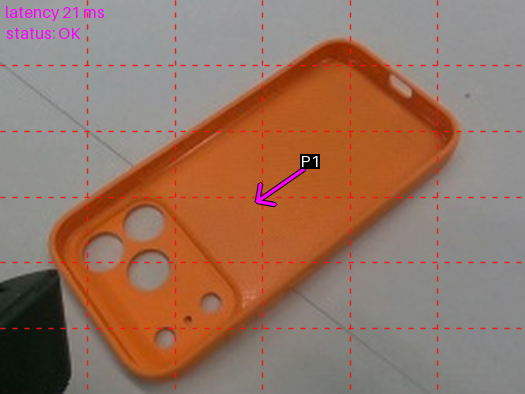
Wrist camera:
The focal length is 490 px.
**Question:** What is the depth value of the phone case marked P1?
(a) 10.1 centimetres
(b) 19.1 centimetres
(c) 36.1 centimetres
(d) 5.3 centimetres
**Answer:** b

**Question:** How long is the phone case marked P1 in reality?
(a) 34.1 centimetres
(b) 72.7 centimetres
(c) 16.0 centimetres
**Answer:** c

